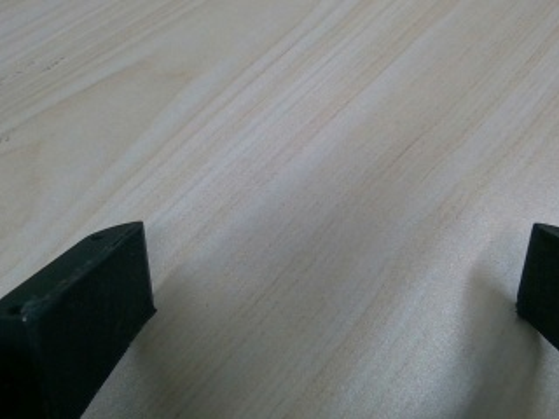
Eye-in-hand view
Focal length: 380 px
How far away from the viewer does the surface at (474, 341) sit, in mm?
92 mm
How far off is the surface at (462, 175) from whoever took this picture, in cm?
11.3 cm
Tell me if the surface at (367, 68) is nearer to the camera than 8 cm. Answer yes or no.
No
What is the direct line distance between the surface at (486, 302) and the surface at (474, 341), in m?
0.011 m
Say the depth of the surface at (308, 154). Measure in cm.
11.9 cm
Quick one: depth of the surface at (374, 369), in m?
0.090 m
